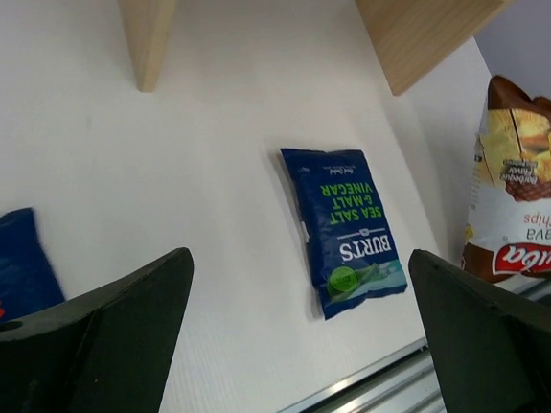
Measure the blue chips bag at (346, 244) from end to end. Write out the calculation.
Physical size: about 18.2 cm
Endpoints: (316, 150), (364, 298)
Apparent size = sqrt((364 - 316)^2 + (298 - 150)^2) = 156 px
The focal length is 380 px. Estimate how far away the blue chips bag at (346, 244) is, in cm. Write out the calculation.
Depth = focal length * physical size / apparent size = 380 * 18.2 / 156 = 44.3 cm
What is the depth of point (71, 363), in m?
0.071
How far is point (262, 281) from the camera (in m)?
0.392
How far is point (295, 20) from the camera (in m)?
0.546
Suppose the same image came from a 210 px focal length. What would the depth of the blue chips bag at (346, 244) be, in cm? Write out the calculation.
Depth = focal length * physical size / apparent size = 210 * 18.2 / 156 = 24.5 cm
